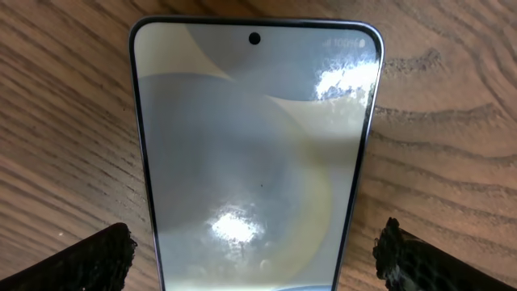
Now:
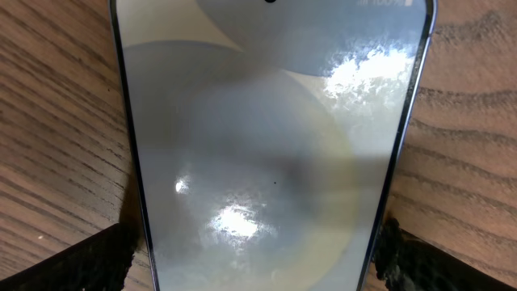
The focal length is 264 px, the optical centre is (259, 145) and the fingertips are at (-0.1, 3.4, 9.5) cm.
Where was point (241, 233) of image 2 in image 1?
[234, 228]
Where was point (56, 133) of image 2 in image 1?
[79, 145]
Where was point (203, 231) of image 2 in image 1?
[202, 228]
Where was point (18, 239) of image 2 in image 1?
[41, 236]
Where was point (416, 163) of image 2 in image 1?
[381, 170]
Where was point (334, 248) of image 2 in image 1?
[313, 240]
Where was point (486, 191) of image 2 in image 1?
[441, 193]
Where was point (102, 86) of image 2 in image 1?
[119, 106]
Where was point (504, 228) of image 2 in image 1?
[458, 224]
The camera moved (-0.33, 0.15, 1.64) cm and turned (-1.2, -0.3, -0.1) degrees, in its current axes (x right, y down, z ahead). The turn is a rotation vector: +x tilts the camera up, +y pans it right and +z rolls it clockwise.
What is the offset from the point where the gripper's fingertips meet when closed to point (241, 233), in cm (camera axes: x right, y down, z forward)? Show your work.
Same point in image 1: (234, 228)
Lens distortion: small
Corrected for the turn = (234, 228) rotated by (1.2, 0.3, 0.1) degrees = (235, 222)
Parallax in y = 222 - 233 = -11 px
Pixels from centre = 222 - 145 = 77 px
Depth = (focal length * move down - pixels from centre * move ahead) / parallax = (264 * 0.15 - 77 * 1.64) / (-11) = (39.6 - 126.28) / (-11) = -86.68 / (-11) = 7.9 cm
Right of the camera = (x - centre x) * depth / focal length = (241 - 259) * 7.9 / 264 = -0.5 cm
Down from the camera = (y - centre y) * depth / focal length = (233 - 145) * 7.9 / 264 = 2.6 cm
Offset = (right, down, depth) - fingertips = (-0.5, 2.6, 7.9) - (-0.1, 3.4, 9.5) = (-0.4, -0.8, -1.6) cm
Between the fingers? maybe
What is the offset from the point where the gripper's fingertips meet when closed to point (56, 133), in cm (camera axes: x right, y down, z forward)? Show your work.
Same point in image 1: (79, 145)
Lens distortion: small
Corrected for the turn = (79, 145) rotated by (1.2, 0.3, 0.1) degrees = (81, 139)
Parallax in x = 81 - 56 = 25 px
Pixels from centre = 81 - 259 = -178 px
Depth = (focal length * move right - pixels from centre * move ahead) / parallax = (264 * (-0.33) - (-178) * 1.64) / 25 = (-87.12 - (-291.92)) / 25 = 204.8 / 25 = 8.2 cm
Right of the camera = (x - centre x) * depth / focal length = (56 - 259) * 8.2 / 264 = -6.3 cm
Down from the camera = (y - centre y) * depth / focal length = (133 - 145) * 8.2 / 264 = -0.4 cm
Offset = (right, down, depth) - fingertips = (-6.3, -0.4, 8.2) - (-0.1, 3.4, 9.5) = (-6.2, -3.8, -1.3) cm
Between the fingers? no
